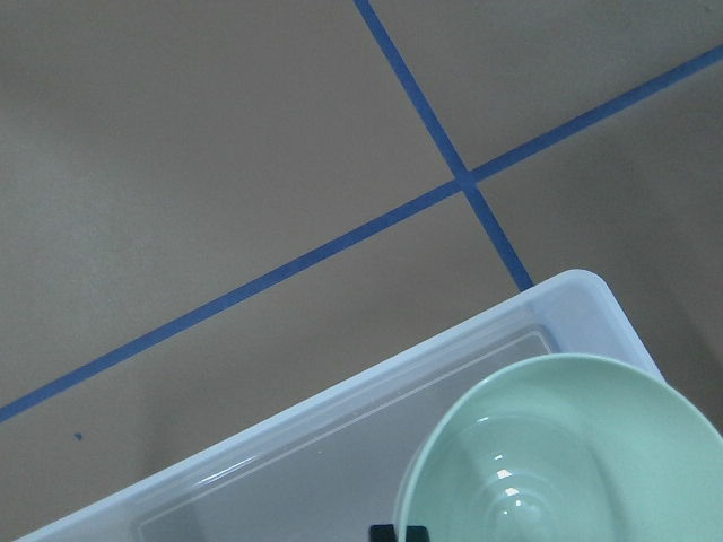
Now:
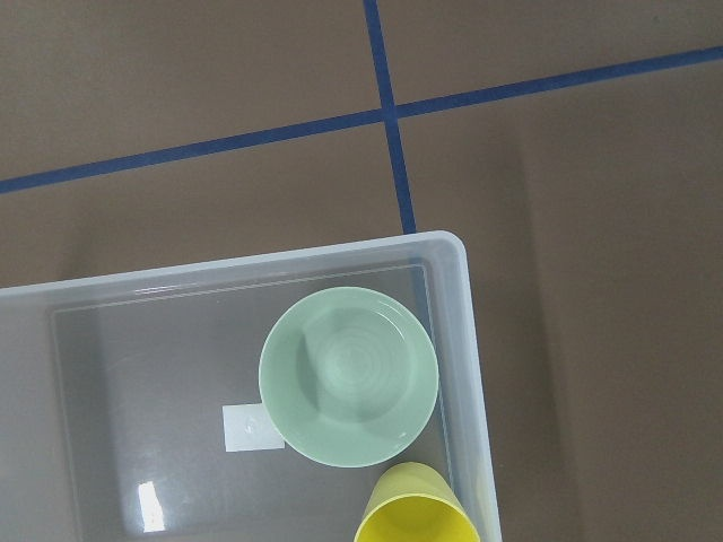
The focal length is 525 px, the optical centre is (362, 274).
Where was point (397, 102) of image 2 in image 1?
[470, 167]
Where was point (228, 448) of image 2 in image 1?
out of view
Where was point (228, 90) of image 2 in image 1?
[285, 211]
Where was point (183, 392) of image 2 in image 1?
out of view
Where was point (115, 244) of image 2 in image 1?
[198, 416]
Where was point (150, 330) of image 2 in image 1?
[262, 512]
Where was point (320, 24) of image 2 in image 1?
[362, 118]
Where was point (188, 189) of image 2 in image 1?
[267, 327]
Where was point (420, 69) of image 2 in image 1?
[483, 128]
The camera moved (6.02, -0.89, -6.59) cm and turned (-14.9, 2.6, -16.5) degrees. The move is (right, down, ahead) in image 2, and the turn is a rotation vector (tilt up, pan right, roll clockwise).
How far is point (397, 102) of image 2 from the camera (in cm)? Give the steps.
Match in image 1: (470, 167)
Lens distortion: small
With the camera's turn undone = (470, 167) rotated by (14.9, -2.6, 16.5) degrees = (502, 53)
Parallax in x = 502 - 397 = 105 px
Pixels from centre = 502 - 362 = 140 px
Depth = (focal length · move right - pixels from centre · move ahead) / parallax = (525 · 6.02 - 140 · (-6.59)) / 105 = (3160.5 - (-922.6)) / 105 = 4083.1 / 105 = 38.9 cm
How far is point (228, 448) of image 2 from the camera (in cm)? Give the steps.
Match in image 1: out of view, so can't triangulate
Depth by eye ≈ 39.6 cm
